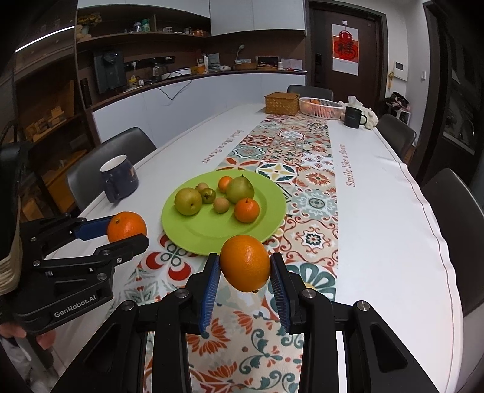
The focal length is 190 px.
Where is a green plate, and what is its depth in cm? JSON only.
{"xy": [202, 234], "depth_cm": 29.2}
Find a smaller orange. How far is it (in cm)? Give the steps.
Position in the image: (246, 210)
Opposite edges: (234, 210), (259, 210)
Apparent span = 259 - 234 = 25 px
Real span ≈ 4.0 cm
Depth = focal length * real span / apparent span = 190 * 4.0 / 25 = 30.4 cm
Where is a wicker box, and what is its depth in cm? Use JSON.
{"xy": [278, 102], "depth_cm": 82.0}
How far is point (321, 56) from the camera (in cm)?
153.2
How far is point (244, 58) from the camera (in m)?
1.71
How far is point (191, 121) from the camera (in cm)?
143.7
